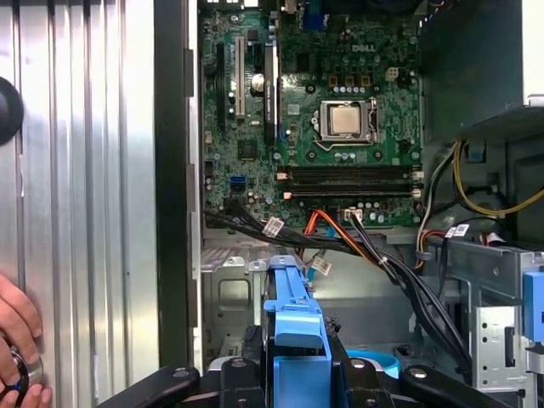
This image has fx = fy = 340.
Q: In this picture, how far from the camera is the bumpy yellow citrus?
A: This photo doesn't show any bumpy yellow citrus.
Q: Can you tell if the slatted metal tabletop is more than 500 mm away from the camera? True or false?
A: false
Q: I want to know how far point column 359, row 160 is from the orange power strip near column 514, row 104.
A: I don't see an orange power strip.
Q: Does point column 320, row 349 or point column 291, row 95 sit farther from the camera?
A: Point column 291, row 95, I'd say.
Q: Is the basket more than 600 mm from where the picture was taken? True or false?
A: I can't see the basket here.
